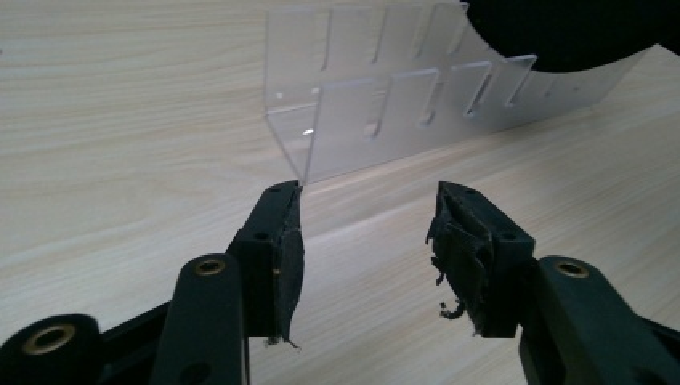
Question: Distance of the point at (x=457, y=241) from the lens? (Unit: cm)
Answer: 9.0 centimeters.

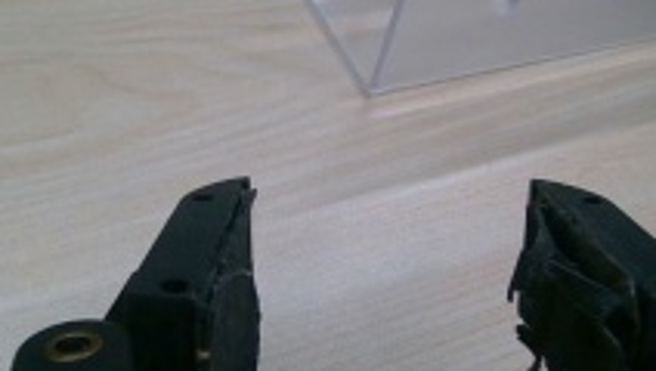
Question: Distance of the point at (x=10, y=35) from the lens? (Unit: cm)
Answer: 19.7 centimeters.

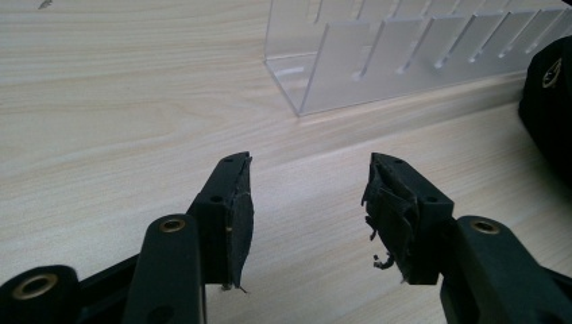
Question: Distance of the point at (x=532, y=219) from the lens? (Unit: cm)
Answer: 19.3 centimeters.

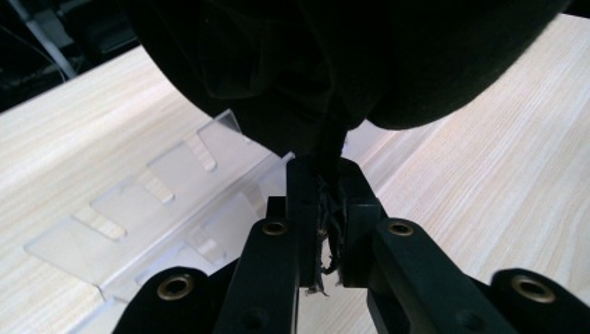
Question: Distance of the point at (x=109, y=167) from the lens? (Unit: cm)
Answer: 29.7 centimeters.

